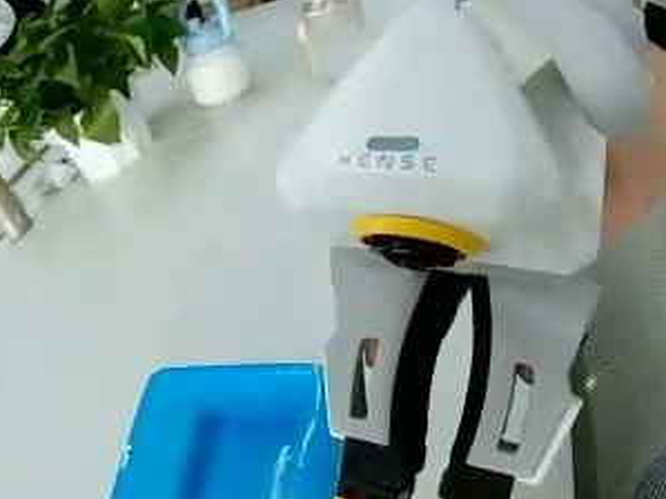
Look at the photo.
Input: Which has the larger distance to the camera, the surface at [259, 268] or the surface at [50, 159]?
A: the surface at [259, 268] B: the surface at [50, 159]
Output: B
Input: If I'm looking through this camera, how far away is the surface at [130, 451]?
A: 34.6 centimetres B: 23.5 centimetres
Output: B
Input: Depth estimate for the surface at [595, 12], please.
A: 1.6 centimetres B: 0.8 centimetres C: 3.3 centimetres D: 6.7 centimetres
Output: D
